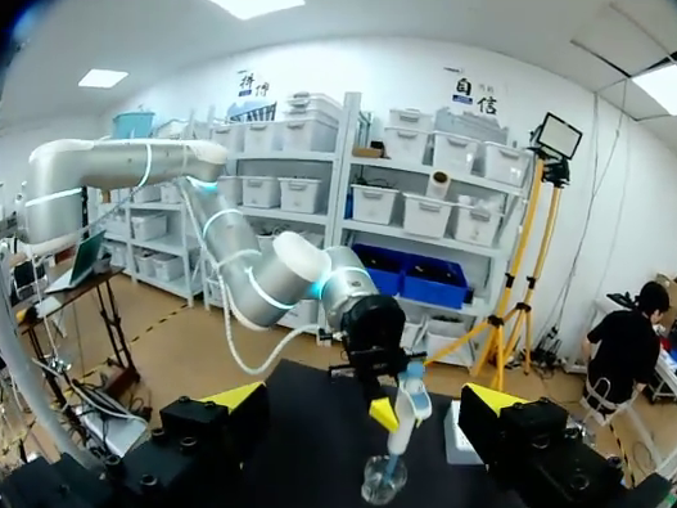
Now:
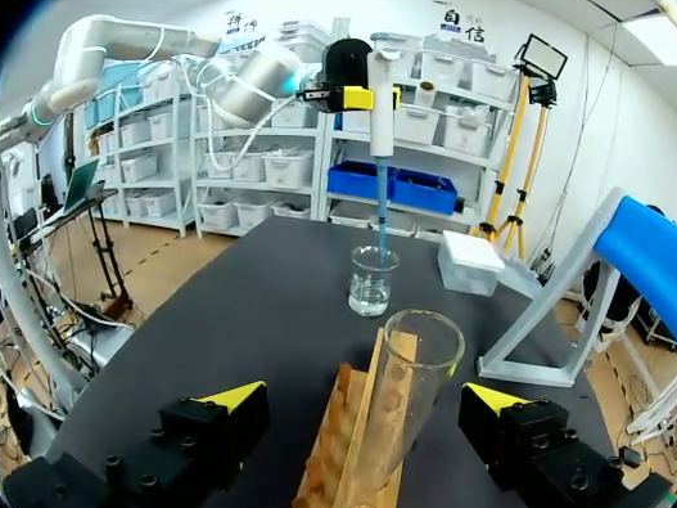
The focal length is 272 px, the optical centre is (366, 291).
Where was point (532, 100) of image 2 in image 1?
[545, 180]
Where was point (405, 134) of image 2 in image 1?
[416, 228]
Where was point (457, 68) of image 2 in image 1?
[471, 152]
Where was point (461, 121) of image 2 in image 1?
[474, 212]
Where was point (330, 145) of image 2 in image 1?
[340, 234]
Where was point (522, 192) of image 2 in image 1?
[531, 279]
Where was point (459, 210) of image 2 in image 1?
[468, 301]
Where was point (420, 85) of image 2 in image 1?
[434, 176]
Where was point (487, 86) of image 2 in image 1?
[500, 172]
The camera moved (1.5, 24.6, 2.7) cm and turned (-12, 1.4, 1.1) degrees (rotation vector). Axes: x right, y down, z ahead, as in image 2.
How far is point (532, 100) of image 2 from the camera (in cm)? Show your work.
In image 1: (545, 180)
Lens distortion: too large to triangulate
Depth by eye ≈ 131.0 cm
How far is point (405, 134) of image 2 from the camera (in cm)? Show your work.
In image 1: (416, 228)
Lens distortion: too large to triangulate
Depth by eye ≈ 142.1 cm
